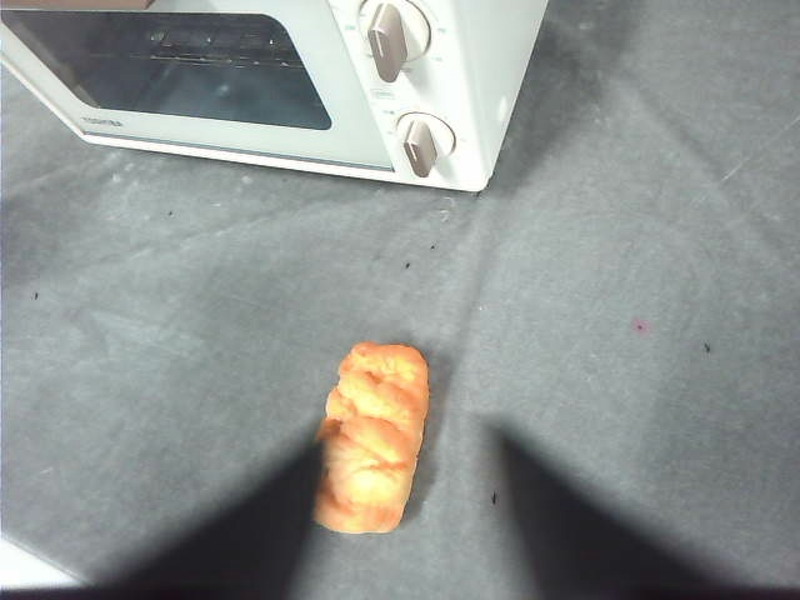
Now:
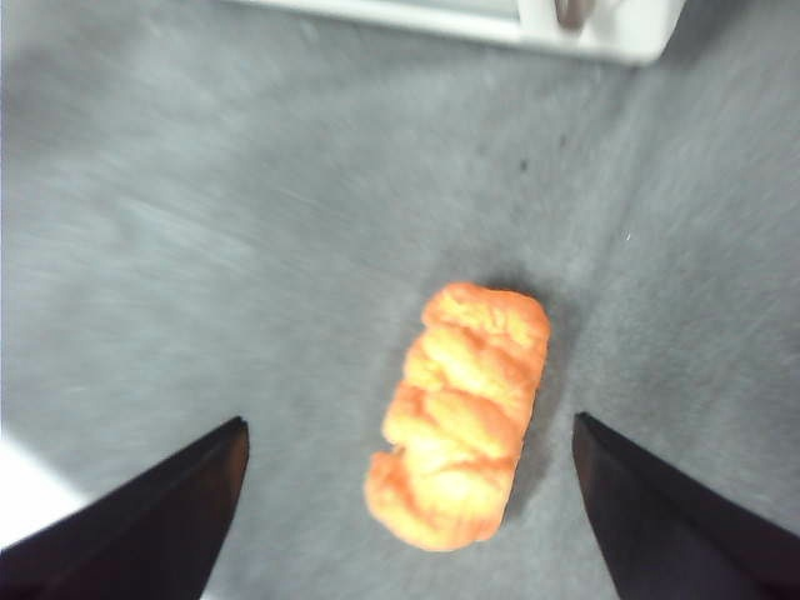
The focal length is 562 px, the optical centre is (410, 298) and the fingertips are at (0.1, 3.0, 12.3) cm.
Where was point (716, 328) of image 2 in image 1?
[542, 363]
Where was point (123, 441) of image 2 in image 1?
[94, 508]
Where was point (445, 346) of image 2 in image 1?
[353, 384]
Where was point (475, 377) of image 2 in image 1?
[375, 403]
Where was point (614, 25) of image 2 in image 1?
[451, 170]
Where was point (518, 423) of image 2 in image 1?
[408, 436]
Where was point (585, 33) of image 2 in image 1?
[434, 176]
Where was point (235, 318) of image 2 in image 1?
[191, 396]
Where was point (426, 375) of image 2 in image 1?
[341, 408]
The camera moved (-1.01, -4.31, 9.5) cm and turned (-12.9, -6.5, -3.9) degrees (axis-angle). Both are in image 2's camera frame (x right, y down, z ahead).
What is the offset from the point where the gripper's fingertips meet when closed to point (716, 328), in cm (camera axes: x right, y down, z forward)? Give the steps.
Same point in image 1: (542, 363)
Lens distortion: small
Without the rotation = (542, 363) rotated by (12.9, 6.5, 3.9) degrees = (611, 247)
Shift in x = 611 − 716 = -105 px
Pixels from centre = 611 − 410 = 201 px
Depth = (focal length × move right − pixels from centre × move ahead) / shift = (562 × (-1.01) − 201 × 9.5) / (-105) = (-567.62 − 1909.5) / (-105) = -2477.12 / (-105) = 23.6 cm
Right of the camera = (x − centre x) × depth / focal length = (716 − 410) × 23.6 / 562 = 12.8 cm
Down from the camera = (y − centre y) × depth / focal length = (328 − 298) × 23.6 / 562 = 1.3 cm
Offset = (right, down, depth) − fingertips = (12.8, 1.3, 23.6) − (0.1, 3.0, 12.3) = (12.7, -1.7, 11.3) cm
Is that point where the fingertips would close? no
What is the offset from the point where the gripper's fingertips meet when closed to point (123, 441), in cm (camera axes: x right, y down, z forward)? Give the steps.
Same point in image 1: (94, 508)
Lens distortion: small
Without the rotation = (94, 508) rotated by (12.9, 6.5, 3.9) degrees = (178, 348)
Shift in y = 348 − 441 = -93 px
Pixels from centre = 348 − 298 = 50 px
Depth = (focal length × move down − pixels from centre × move ahead) / shift = (562 × (-4.31) − 50 × 9.5) / (-93) = (-2422.22 − 475) / (-93) = -2897.22 / (-93) = 31.2 cm
Right of the camera = (x − centre x) × depth / focal length = (123 − 410) × 31.2 / 562 = -15.9 cm
Down from the camera = (y − centre y) × depth / focal length = (441 − 298) × 31.2 / 562 = 7.9 cm
Offset = (right, down, depth) − fingertips = (-15.9, 7.9, 31.2) − (0.1, 3.0, 12.3) = (-16.0, 4.9, 18.9) cm
Is that point where the fingertips would close? no
